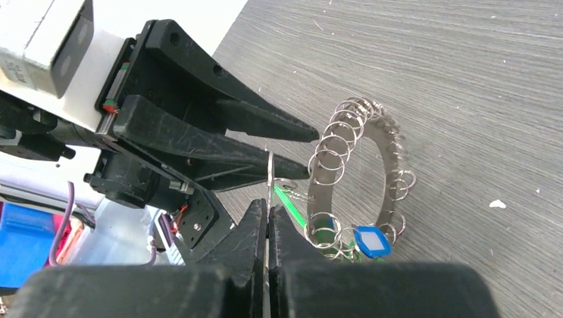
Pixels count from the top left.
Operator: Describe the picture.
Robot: A black gripper reaches toward a looped grey band wound with metal rings, with blue and green pieces attached, on a grey wood-grain surface.
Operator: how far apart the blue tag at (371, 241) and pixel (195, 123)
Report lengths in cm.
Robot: Approximately 14.1 cm
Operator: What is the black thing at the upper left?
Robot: A robot gripper
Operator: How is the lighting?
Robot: The scene is evenly lit and easy to see, with a very bright white area at the upper left.
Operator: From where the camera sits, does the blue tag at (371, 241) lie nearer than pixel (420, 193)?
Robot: Yes
